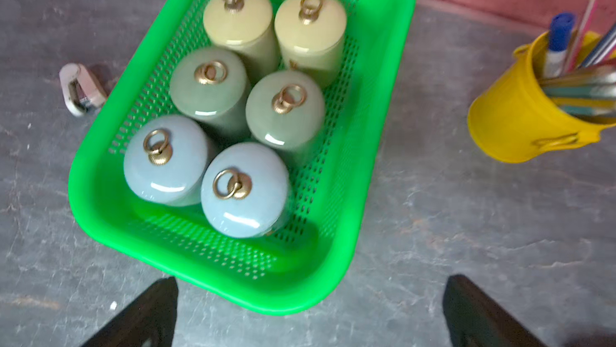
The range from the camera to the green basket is 257mm.
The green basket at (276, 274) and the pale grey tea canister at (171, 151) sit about 145mm from each other.
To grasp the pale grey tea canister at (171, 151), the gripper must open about 78mm.
